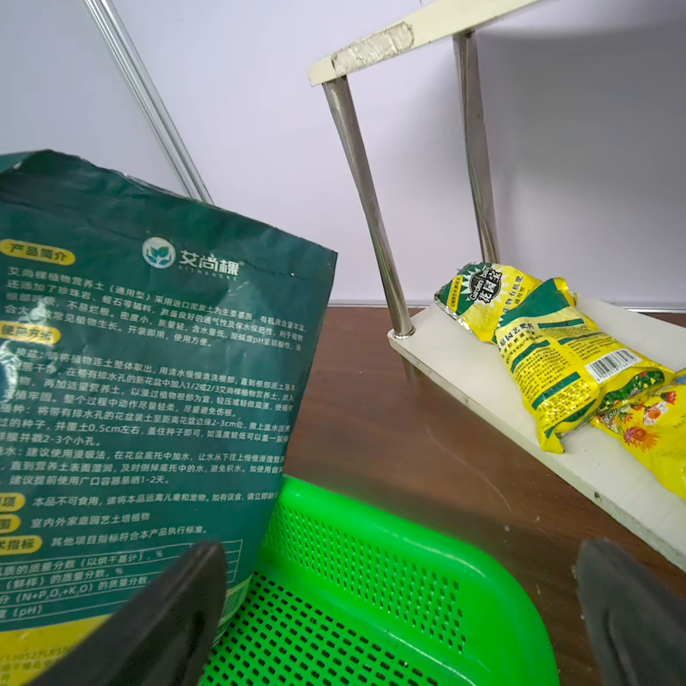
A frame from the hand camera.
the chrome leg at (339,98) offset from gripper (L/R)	Left by 3.8 centimetres.
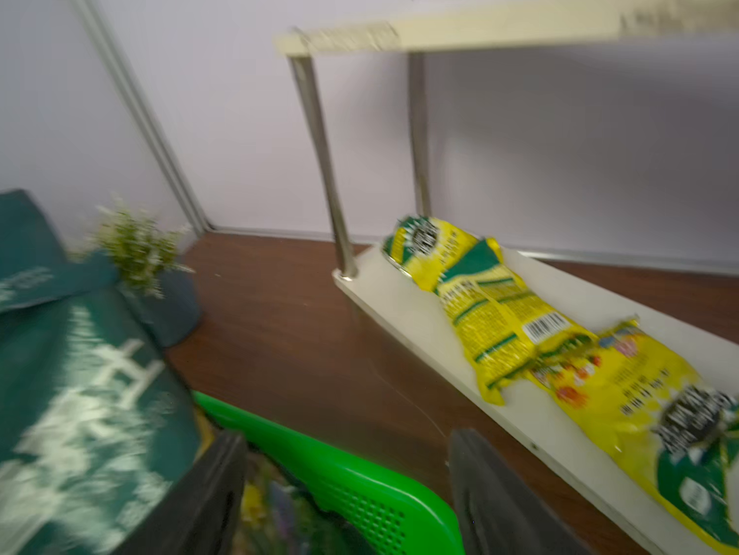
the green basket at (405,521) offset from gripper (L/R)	Right by 5.2 centimetres.
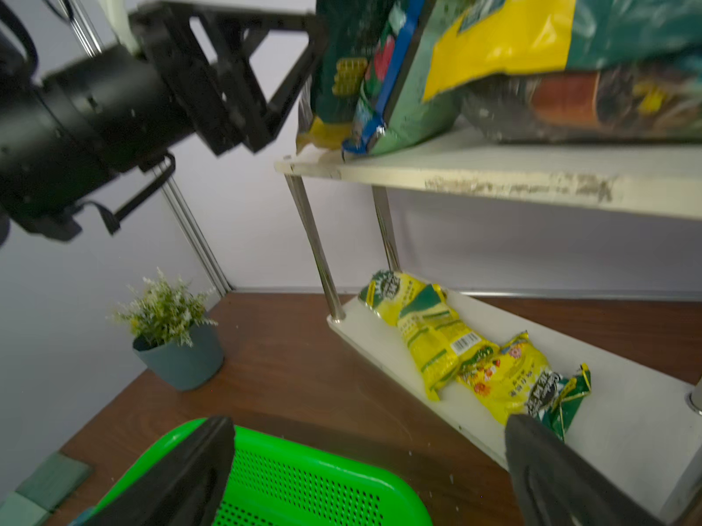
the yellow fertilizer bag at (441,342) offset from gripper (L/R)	Right by 12.2 centimetres.
